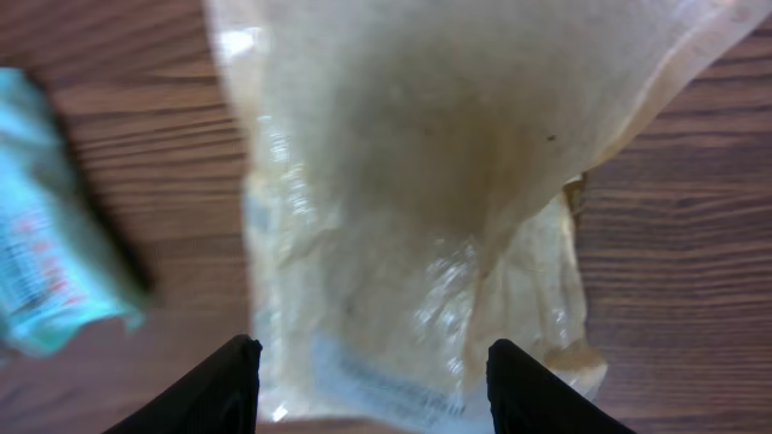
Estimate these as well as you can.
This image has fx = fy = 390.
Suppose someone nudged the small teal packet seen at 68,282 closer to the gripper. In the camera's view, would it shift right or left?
right

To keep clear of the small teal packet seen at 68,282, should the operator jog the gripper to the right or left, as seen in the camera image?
right

